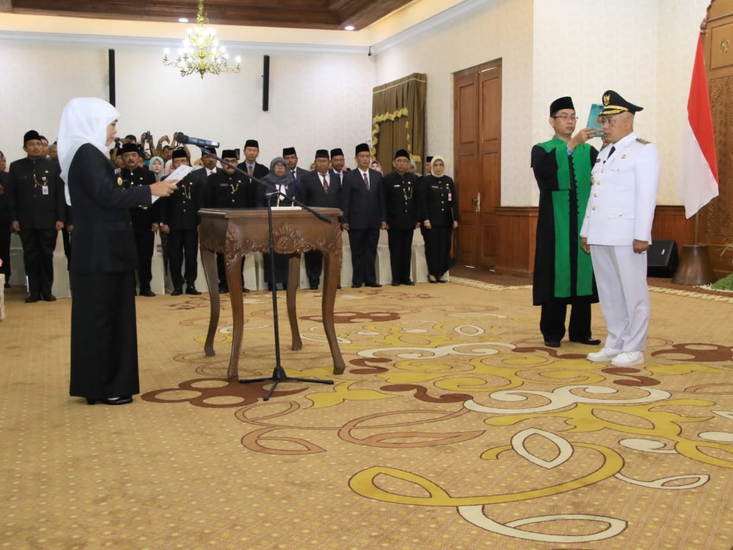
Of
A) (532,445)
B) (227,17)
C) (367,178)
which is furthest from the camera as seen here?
(227,17)

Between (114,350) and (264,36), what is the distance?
11142 millimetres

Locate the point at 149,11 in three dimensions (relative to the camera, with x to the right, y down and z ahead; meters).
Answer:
(-3.36, -4.06, 12.24)

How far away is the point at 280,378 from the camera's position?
161 inches

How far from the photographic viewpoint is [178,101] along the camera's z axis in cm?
1351

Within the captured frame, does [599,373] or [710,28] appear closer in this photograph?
[599,373]

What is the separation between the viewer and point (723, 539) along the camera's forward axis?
214 centimetres

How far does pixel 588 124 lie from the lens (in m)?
4.63

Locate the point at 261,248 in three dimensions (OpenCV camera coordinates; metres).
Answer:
(-0.54, -0.14, 4.10)

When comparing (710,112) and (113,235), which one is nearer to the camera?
(113,235)

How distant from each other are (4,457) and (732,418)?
9.58 ft

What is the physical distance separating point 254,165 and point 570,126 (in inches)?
211

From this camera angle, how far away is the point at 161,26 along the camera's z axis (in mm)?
13322

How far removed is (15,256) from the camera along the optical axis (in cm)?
906

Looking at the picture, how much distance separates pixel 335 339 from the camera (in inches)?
174

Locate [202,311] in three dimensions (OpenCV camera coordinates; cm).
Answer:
(-148, 33, 715)

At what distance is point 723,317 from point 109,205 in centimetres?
482

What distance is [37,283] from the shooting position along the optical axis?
807cm

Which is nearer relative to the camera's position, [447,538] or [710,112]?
[447,538]

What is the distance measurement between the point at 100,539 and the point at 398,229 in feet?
24.2

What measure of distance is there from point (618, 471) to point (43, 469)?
2.02 m

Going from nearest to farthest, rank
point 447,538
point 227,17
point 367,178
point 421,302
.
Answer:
point 447,538
point 421,302
point 367,178
point 227,17

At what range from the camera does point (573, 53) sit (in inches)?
384
